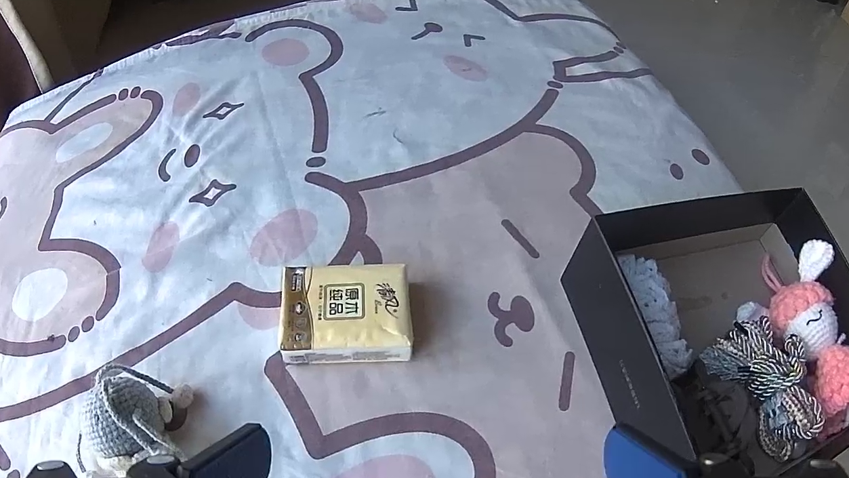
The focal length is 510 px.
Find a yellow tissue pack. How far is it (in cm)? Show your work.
Pixel: (338, 313)
Edge pixels: (280, 315), (409, 312)
Size in the image = √((409 − 280)² + (315 − 312)²) = 129 px
Real size ≈ 7.3 cm
Depth = focal length × real size ÷ size in the image = 510 × 7.3 ÷ 129 = 28.9 cm
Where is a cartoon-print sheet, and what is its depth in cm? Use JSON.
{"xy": [451, 133], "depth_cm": 38.5}
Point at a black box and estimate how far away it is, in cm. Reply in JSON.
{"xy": [707, 246], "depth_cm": 34.0}
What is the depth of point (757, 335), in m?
0.276
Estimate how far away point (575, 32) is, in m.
0.478
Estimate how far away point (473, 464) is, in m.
0.270
